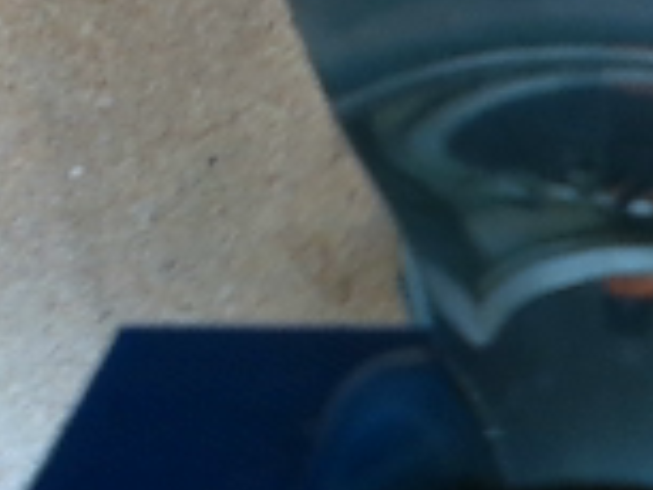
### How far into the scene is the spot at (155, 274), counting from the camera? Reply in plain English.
Approximately 0.267 m.

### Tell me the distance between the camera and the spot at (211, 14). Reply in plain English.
About 0.270 m.

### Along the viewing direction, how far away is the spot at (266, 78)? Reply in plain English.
Roughly 0.269 m from the viewpoint.

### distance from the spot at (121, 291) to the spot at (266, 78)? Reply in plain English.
It comes to 0.052 m.

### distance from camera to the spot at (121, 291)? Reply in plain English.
Estimated at 0.266 m.

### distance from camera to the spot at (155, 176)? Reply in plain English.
It's roughly 0.268 m from the lens.

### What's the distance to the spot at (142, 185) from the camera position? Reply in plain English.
It's 0.268 m away.

